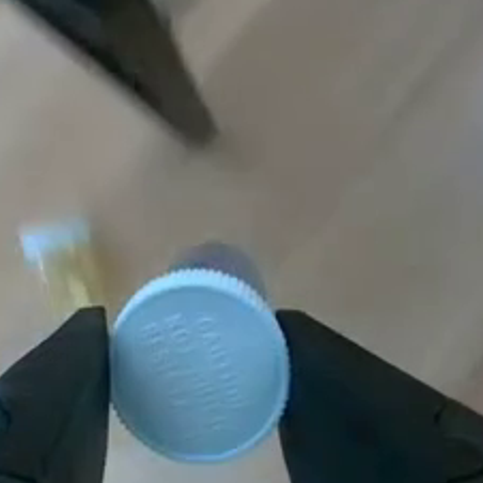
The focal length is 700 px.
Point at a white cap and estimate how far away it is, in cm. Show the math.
Pixel: (199, 343)
Endpoints: (199, 270), (199, 460)
Apparent span = 460 - 270 = 190 px
True span ≈ 2.6 cm
Distance from the camera = focal length * true span / apparent span = 700 * 2.6 / 190 = 9.6 cm
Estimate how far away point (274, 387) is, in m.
0.093
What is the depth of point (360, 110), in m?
0.262
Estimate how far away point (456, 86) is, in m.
0.255
